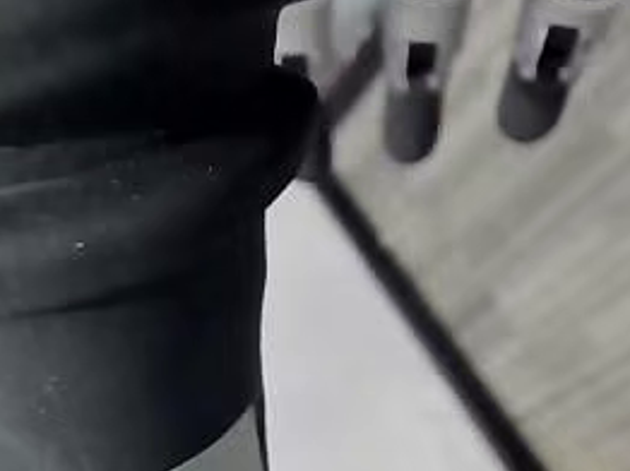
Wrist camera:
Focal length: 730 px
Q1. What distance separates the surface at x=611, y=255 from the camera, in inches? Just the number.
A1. 25.6

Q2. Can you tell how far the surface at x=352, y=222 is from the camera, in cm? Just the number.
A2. 82.1

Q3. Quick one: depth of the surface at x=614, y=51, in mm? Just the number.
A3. 625

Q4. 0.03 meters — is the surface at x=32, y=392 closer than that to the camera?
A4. no

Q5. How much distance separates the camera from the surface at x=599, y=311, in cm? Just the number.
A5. 66.3

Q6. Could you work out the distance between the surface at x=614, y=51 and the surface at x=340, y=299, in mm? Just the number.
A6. 341

